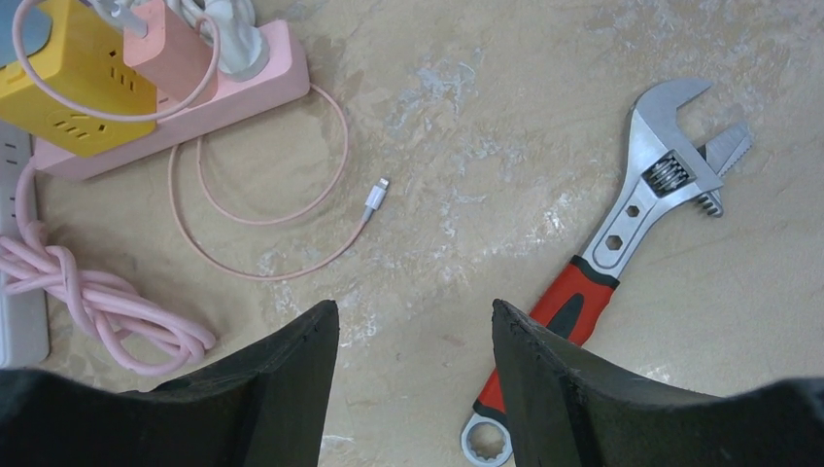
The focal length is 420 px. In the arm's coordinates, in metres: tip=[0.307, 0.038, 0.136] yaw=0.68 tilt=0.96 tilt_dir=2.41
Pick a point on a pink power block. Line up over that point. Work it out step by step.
Pink power block: pixel (247, 97)
Spot straight below the gripper: (457, 305)
Error right in the picture ≈ -0.127 m
Error up in the picture ≈ 0.130 m
Picture right, in the arm's axes = (cos(yaw), sin(yaw)) = (cos(0.68), sin(0.68)) = (0.778, 0.629)
Picture up, in the arm's axes = (-sin(yaw), cos(yaw)) = (-0.629, 0.778)
Move = error right * picture right + error up * picture up = -0.127 * (0.778, 0.629) + 0.130 * (-0.629, 0.778) = (-0.181, 0.021) m
New position = tip + move = (0.307, 0.038) + (-0.181, 0.021) = (0.126, 0.059) m
Distance to move = sqrt((-0.181)^2 + 0.021^2) = 0.182 m
Already lined up (within 0.02 m)? 0.182 >= 0.02, so no
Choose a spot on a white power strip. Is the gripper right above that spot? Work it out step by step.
White power strip: pixel (24, 325)
Spot straight below the gripper: (457, 305)
Error right in the picture ≈ -0.308 m
Error up in the picture ≈ -0.016 m
Picture right, in the arm's axes = (cos(yaw), sin(yaw)) = (cos(0.68), sin(0.68)) = (0.778, 0.629)
Picture up, in the arm's axes = (-sin(yaw), cos(yaw)) = (-0.629, 0.778)
Move = error right * picture right + error up * picture up = -0.308 * (0.778, 0.629) + (-0.016) * (-0.629, 0.778) = (-0.230, -0.206) m
New position = tip + move = (0.307, 0.038) + (-0.230, -0.206) = (0.077, -0.168) m
Distance to move = sqrt((-0.230)^2 + (-0.206)^2) = 0.309 m
Lined up (within 0.02 m)? 0.309 >= 0.02, so no
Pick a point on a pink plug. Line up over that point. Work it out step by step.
Pink plug: pixel (167, 55)
Spot straight below the gripper: (457, 305)
Error right in the picture ≈ -0.146 m
Error up in the picture ≈ 0.135 m
Picture right, in the arm's axes = (cos(yaw), sin(yaw)) = (cos(0.68), sin(0.68)) = (0.778, 0.629)
Picture up, in the arm's axes = (-sin(yaw), cos(yaw)) = (-0.629, 0.778)
Move = error right * picture right + error up * picture up = -0.146 * (0.778, 0.629) + 0.135 * (-0.629, 0.778) = (-0.199, 0.013) m
New position = tip + move = (0.307, 0.038) + (-0.199, 0.013) = (0.108, 0.051) m
Distance to move = sqrt((-0.199)^2 + 0.013^2) = 0.199 m
Already lined up (within 0.02 m)? 0.199 >= 0.02, so no
